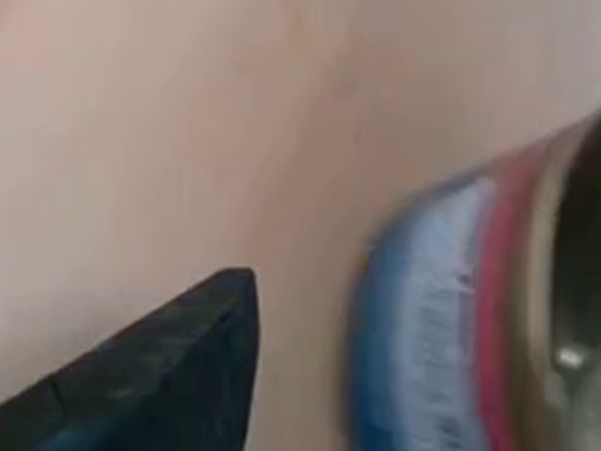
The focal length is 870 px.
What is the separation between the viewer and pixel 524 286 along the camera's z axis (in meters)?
0.12

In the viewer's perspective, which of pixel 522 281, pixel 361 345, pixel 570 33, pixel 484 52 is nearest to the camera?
pixel 522 281

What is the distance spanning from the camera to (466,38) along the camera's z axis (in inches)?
7.37

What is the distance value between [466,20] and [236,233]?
83 mm

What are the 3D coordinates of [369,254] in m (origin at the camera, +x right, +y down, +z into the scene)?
(0.013, 0.005, 0.156)

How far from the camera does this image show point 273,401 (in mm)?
137

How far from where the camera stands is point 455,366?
0.13 metres

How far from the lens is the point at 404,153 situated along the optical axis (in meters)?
0.17

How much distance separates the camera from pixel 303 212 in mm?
149

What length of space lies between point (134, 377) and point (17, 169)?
0.05m

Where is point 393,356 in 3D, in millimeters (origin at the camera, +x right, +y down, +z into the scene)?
(15, 21, 140)

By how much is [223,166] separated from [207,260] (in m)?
0.02

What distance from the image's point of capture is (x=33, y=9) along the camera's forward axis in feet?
0.41

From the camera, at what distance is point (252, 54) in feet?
0.49

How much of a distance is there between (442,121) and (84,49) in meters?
0.08

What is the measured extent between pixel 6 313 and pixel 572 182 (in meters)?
0.08

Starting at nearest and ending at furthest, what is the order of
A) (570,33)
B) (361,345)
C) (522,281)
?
(522,281) < (361,345) < (570,33)

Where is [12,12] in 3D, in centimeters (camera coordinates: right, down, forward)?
(-4.0, -3.0, 12.4)

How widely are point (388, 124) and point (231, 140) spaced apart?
0.122 feet

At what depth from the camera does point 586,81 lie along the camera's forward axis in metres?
0.21

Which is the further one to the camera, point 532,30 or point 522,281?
point 532,30

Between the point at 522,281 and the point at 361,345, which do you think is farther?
the point at 361,345
